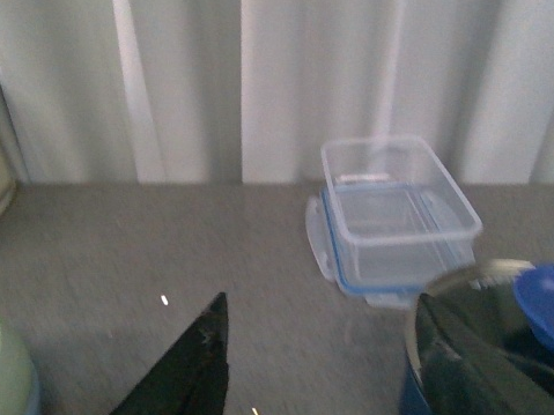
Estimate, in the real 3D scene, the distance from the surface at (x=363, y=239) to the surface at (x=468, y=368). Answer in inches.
13.3 in
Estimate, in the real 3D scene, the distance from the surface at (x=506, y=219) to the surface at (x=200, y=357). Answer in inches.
22.4 in
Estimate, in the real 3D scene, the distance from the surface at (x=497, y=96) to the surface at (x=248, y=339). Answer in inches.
16.5 in
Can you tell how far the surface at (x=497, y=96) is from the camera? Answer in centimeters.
56.3 cm
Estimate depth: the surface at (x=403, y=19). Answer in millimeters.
512 mm
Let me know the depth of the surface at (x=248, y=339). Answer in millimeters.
412 mm
